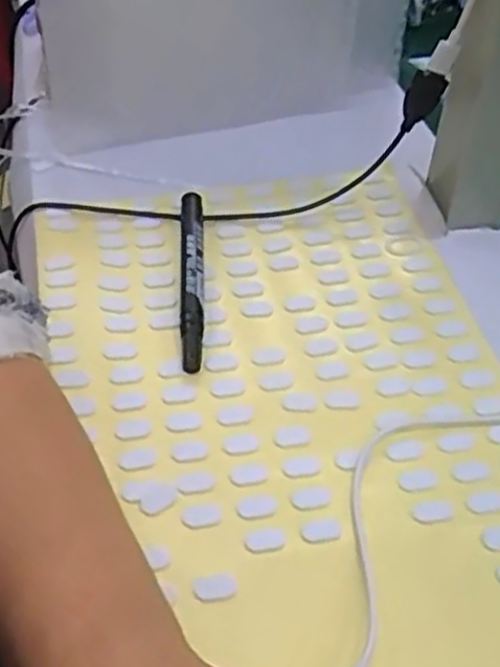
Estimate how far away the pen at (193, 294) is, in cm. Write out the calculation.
Edges: (192, 193), (191, 374)
True span parallel to the image plane ≈ 10.4 cm
Span in pixels = sqrt((192 - 191)^2 + (374 - 193)^2) = 181 px
Focal length ≈ 810 px
Depth = focal length * true span / span in pixels = 810 * 10.4 / 181 = 46.5 cm
